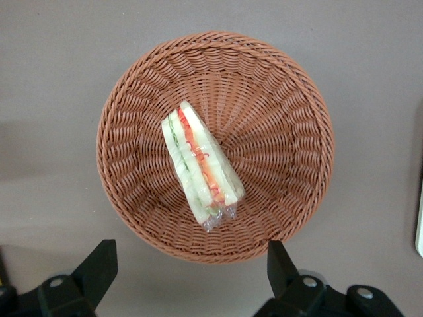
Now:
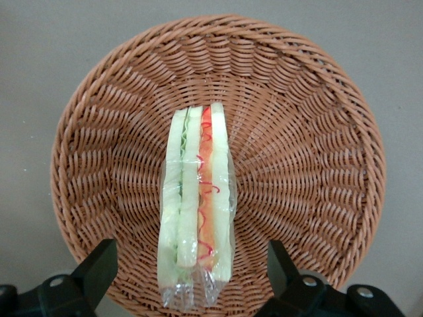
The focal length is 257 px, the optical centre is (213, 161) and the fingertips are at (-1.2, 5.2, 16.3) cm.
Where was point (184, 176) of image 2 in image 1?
[184, 157]
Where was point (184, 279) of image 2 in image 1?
[210, 212]
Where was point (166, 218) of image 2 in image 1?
[185, 185]
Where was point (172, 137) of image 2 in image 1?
[167, 138]
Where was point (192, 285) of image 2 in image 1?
[217, 213]
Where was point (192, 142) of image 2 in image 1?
[179, 135]
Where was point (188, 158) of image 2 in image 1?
[182, 146]
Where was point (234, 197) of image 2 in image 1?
[219, 154]
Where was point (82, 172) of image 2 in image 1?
[122, 175]
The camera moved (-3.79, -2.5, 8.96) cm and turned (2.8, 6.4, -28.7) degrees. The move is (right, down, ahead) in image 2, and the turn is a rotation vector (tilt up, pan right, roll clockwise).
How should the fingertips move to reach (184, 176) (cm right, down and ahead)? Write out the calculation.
Match in image 1: (184, 157)
Lens distortion: small
With the camera's turn undone = (184, 157) rotated by (-2.8, -6.4, 28.7) degrees = (158, 148)
Parallax in y = 148 - 176 = -28 px
Pixels from centre = 148 - 161 = -13 px
Depth = (focal length * move down - pixels from centre * move ahead) / parallax = (257 * (-2.5) - (-13) * 8.96) / (-28) = (-642.5 - (-116.48)) / (-28) = -526.02 / (-28) = 18.8 cm
Right of the camera = (x - centre x) * depth / focal length = (184 - 213) * 18.8 / 257 = -2.1 cm
Down from the camera = (y - centre y) * depth / focal length = (176 - 161) * 18.8 / 257 = 1.1 cm
From the fingertips = (right, down, depth) - fingertips = (-2.1, 1.1, 18.8) - (-1.2, 5.2, 16.3) = (-0.9, -4.1, 2.5) cm
Would the fingertips close on that exact spot? no
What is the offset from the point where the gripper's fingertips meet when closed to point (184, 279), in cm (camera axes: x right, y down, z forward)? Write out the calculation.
Match in image 1: (210, 212)
Lens distortion: small
With the camera's turn undone = (210, 212) rotated by (-2.8, -6.4, 28.7) degrees = (154, 210)
Parallax in y = 210 - 279 = -69 px
Pixels from centre = 210 - 161 = 49 px
Depth = (focal length * move down - pixels from centre * move ahead) / parallax = (257 * (-2.5) - 49 * 8.96) / (-69) = (-642.5 - 439.04) / (-69) = -1081.54 / (-69) = 15.7 cm
Right of the camera = (x - centre x) * depth / focal length = (184 - 213) * 15.7 / 257 = -1.8 cm
Down from the camera = (y - centre y) * depth / focal length = (279 - 161) * 15.7 / 257 = 7.2 cm
From the fingertips = (right, down, depth) - fingertips = (-1.8, 7.2, 15.7) - (-1.2, 5.2, 16.3) = (-0.6, 2.0, -0.6) cm
Would the fingertips close on that exact spot? no
